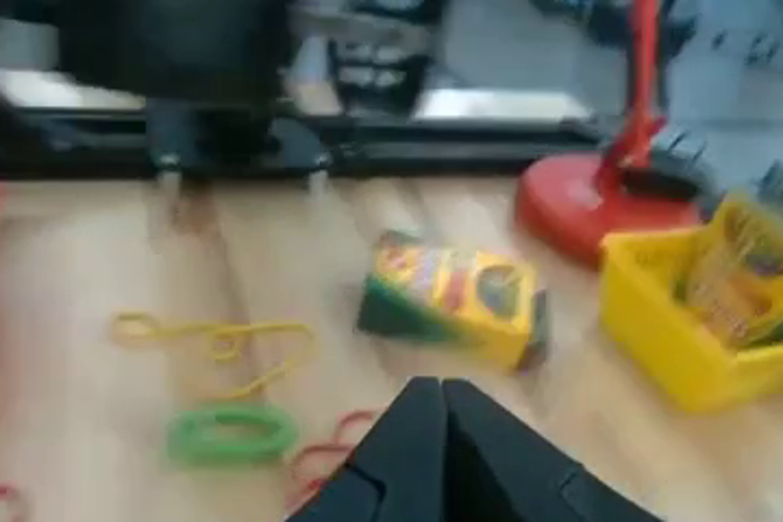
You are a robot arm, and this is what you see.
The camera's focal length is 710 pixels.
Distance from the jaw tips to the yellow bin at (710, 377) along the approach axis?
24 cm
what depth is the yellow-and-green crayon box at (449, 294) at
41 cm
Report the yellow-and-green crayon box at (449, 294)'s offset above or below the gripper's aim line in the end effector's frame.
down by 9 cm
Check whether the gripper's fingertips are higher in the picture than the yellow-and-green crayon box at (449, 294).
nope
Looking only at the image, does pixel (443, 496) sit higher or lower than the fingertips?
lower
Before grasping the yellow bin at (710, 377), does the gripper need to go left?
nope
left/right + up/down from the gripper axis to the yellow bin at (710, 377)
right by 16 cm; down by 12 cm
